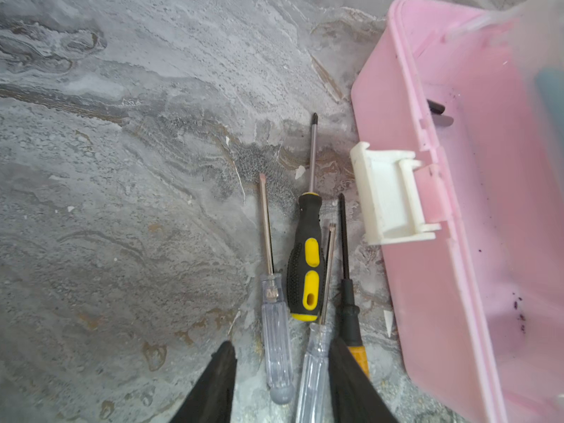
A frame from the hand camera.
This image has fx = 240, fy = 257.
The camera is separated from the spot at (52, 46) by 17.3 centimeters.
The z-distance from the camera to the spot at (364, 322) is 18.2 centimeters.
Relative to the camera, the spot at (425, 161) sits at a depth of 14.4 centimeters.
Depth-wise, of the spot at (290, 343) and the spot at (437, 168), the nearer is the spot at (437, 168).
